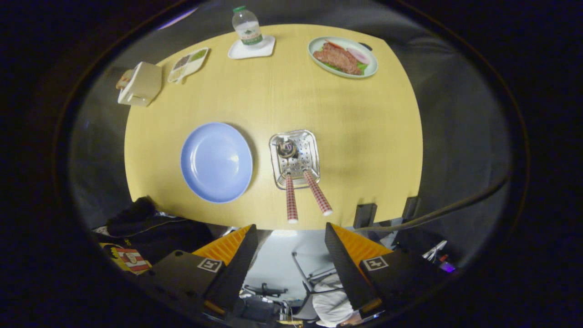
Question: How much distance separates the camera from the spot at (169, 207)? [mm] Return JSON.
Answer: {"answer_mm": 370}

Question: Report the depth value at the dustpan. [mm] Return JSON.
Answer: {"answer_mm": null}

